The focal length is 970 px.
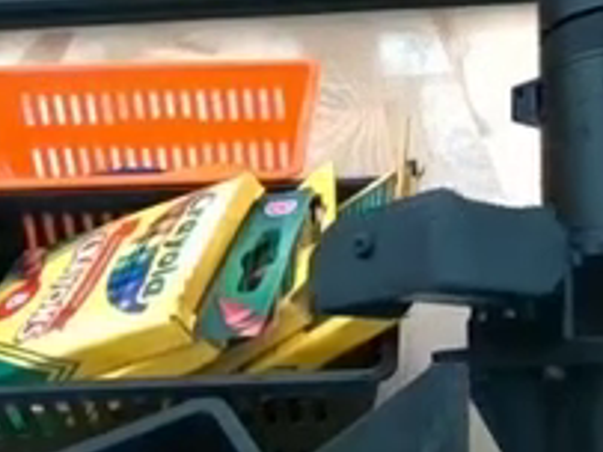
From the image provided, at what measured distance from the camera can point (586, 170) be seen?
8.74 inches

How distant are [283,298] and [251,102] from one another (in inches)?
7.47

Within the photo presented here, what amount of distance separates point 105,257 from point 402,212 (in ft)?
0.481

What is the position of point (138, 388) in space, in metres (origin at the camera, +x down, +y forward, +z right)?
(0.043, 0.269, -0.041)

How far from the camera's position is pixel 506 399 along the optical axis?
0.226m

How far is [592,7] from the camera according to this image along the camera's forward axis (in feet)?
0.731

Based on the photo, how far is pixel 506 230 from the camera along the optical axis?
21.2 centimetres

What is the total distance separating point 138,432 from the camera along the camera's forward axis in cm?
25.4

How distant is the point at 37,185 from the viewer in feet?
1.215

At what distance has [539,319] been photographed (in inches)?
8.52

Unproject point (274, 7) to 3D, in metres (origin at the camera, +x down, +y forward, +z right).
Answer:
(-0.150, 0.684, -0.015)

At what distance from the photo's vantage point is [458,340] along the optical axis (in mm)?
360

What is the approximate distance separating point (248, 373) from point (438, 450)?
0.664 ft

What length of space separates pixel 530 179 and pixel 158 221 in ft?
0.666

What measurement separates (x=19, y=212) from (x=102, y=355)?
0.330 ft

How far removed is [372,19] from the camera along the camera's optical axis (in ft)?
2.188

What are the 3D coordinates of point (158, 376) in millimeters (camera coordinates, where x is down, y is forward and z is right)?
(43, 286, -38)
